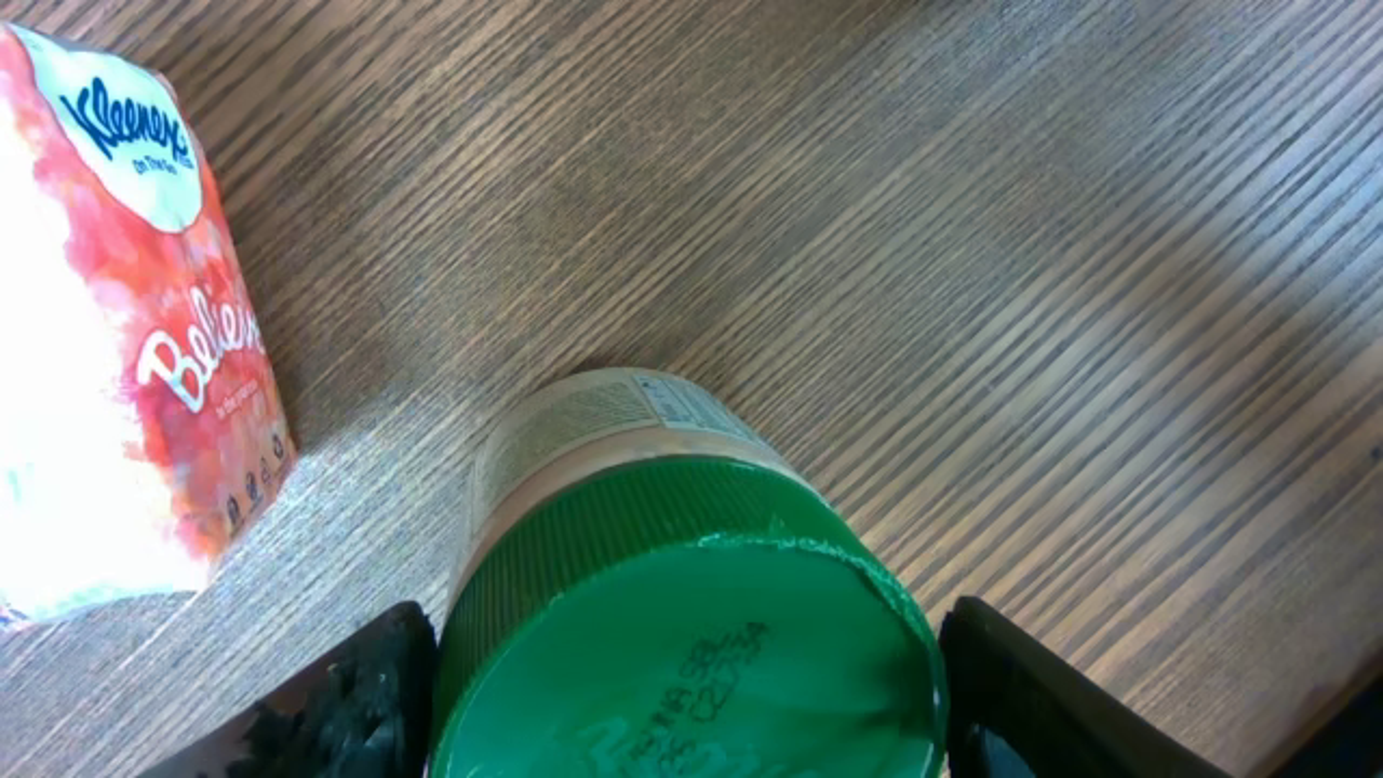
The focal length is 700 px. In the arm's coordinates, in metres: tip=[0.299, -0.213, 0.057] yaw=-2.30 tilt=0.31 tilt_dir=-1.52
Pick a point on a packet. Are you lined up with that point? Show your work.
Packet: at (145, 444)
Spot straight below the gripper: (685, 638)
Error right in the image: about -0.068 m
Error up in the image: about 0.026 m
Image right, in the arm's axes = (cos(yaw), sin(yaw)) = (cos(-2.30), sin(-2.30)) = (-0.666, -0.746)
Image up, in the arm's axes = (-sin(yaw), cos(yaw)) = (0.746, -0.666)
Move = error right * image right + error up * image up = -0.068 * (-0.666, -0.746) + 0.026 * (0.746, -0.666) = (0.065, 0.033) m
Target = tip + move = (0.299, -0.213) + (0.065, 0.033) = (0.364, -0.180) m
Length of the move = sqrt(0.065^2 + 0.033^2) = 0.073 m
Lined up (within 0.02 m)? 0.073 >= 0.02, so no
